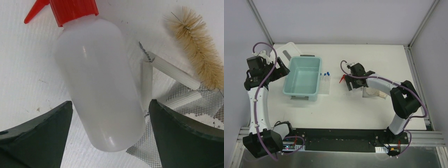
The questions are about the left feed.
fingertip plane to the bristle brush at <198, 45>: 3.9 centimetres
the bristle brush at <198, 45> side-to-side offset: 8.4 centimetres right
distance, fingertips to the white squeeze bottle at <100, 77>: 4.2 centimetres
